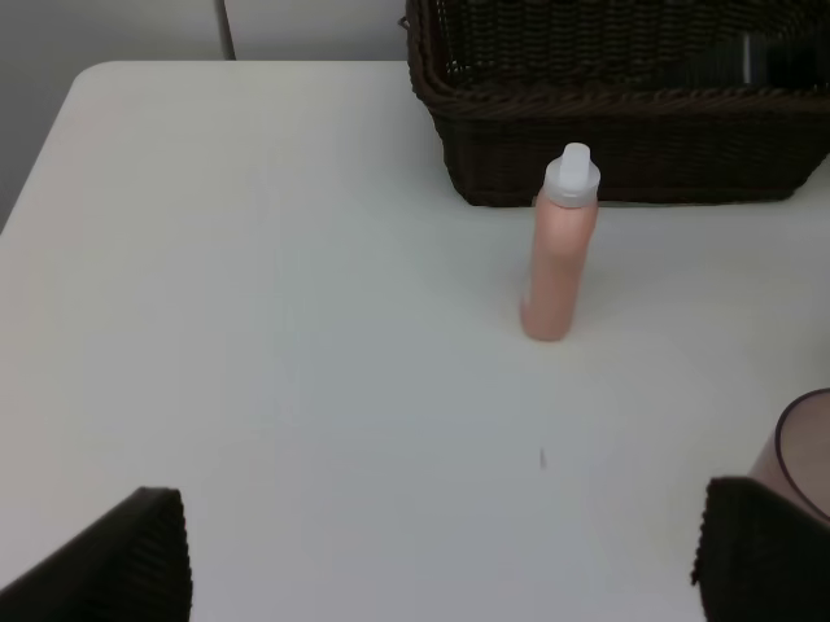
1. The mauve cup, relative to the gripper: left side or right side? Reply in plain English.
To bring the tool in line with the mauve cup, nudge it right.
2. Which way should I jog the tool to line it up with the pink bottle at pixel (566, 201), left or right? Reply in plain English.
Measured against the claw, the pink bottle at pixel (566, 201) lies right.
3. How far forward of the tool tip is the pink bottle at pixel (566, 201), along the tool axis? Reply in plain English.
Along where the gripper points, the separation between its tips and the pink bottle at pixel (566, 201) is 28.1 cm.
